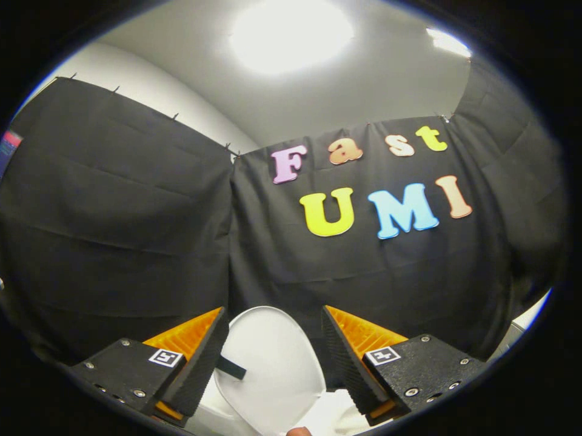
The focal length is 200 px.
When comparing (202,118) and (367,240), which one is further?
(202,118)

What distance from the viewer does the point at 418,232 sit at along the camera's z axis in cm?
89.2

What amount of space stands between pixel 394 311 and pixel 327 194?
83.2 cm

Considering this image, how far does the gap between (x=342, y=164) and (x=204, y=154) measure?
960 mm

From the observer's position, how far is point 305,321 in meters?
0.88

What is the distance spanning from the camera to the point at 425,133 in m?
1.10

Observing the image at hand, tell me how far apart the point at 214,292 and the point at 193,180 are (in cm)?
73.6

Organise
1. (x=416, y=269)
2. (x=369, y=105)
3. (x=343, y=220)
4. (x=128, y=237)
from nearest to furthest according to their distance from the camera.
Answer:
(x=128, y=237) → (x=416, y=269) → (x=343, y=220) → (x=369, y=105)

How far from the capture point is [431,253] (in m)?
0.83

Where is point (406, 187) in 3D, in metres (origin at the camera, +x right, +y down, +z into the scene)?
(0.673, -0.209, 1.007)

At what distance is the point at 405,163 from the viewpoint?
107.2 cm

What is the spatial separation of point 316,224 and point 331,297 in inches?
17.93

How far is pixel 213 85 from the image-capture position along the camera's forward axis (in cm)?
157.1

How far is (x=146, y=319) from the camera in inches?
20.88

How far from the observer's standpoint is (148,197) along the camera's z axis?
74.3cm

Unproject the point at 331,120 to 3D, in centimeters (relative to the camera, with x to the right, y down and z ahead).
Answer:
(53.1, -142.8, 222.9)

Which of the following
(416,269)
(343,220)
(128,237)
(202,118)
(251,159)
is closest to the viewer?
(128,237)

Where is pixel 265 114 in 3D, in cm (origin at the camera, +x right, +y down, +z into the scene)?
(-29.7, -147.8, 214.6)

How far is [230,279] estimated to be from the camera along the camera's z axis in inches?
38.32

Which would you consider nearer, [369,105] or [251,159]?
[251,159]

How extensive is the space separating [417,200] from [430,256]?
1.191 feet

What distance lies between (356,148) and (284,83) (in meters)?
1.29
